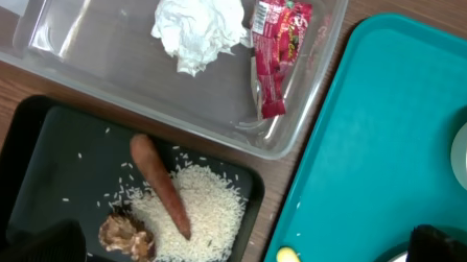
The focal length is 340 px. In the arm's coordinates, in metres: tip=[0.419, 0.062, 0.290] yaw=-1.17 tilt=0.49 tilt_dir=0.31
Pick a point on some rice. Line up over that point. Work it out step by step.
Rice: pixel (212, 200)
Spot straight below the gripper: (235, 155)
Gap right in the picture ≈ -0.025 m
Gap up in the picture ≈ -0.051 m
Picture right, in the arm's axes = (cos(yaw), sin(yaw)) = (cos(-1.17), sin(-1.17)) = (0.390, -0.921)
Picture up, in the arm's axes = (-sin(yaw), cos(yaw)) = (0.921, 0.390)
Move = gap right × picture right + gap up × picture up = -0.025 × (0.390, -0.921) + (-0.051) × (0.921, 0.390) = (-0.057, 0.003) m
New position = tip + move = (0.419, 0.062) + (-0.057, 0.003) = (0.362, 0.065) m
Distance to move = √((-0.057)² + 0.003²) = 0.057 m
Already lined up (within 0.02 m)? 0.057 ≥ 0.02, so no
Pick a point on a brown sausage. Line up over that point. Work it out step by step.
Brown sausage: pixel (143, 149)
Spot straight below the gripper: (235, 155)
Gap right in the picture ≈ -0.097 m
Gap up in the picture ≈ 0.007 m
Picture right, in the arm's axes = (cos(yaw), sin(yaw)) = (cos(-1.17), sin(-1.17)) = (0.390, -0.921)
Picture up, in the arm's axes = (-sin(yaw), cos(yaw)) = (0.921, 0.390)
Move = gap right × picture right + gap up × picture up = -0.097 × (0.390, -0.921) + 0.007 × (0.921, 0.390) = (-0.031, 0.092) m
New position = tip + move = (0.419, 0.062) + (-0.031, 0.092) = (0.388, 0.154) m
Distance to move = √((-0.031)² + 0.092²) = 0.097 m
Already lined up (within 0.02 m)? 0.097 ≥ 0.02, so no
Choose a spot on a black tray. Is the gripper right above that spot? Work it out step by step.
Black tray: pixel (43, 174)
Spot straight below the gripper: (235, 155)
Gap right in the picture ≈ -0.218 m
Gap up in the picture ≈ -0.024 m
Picture right, in the arm's axes = (cos(yaw), sin(yaw)) = (cos(-1.17), sin(-1.17)) = (0.390, -0.921)
Picture up, in the arm's axes = (-sin(yaw), cos(yaw)) = (0.921, 0.390)
Move = gap right × picture right + gap up × picture up = -0.218 × (0.390, -0.921) + (-0.024) × (0.921, 0.390) = (-0.107, 0.191) m
New position = tip + move = (0.419, 0.062) + (-0.107, 0.191) = (0.312, 0.253) m
Distance to move = √((-0.107)² + 0.191²) = 0.219 m
Lined up (within 0.02 m)? 0.219 ≥ 0.02, so no
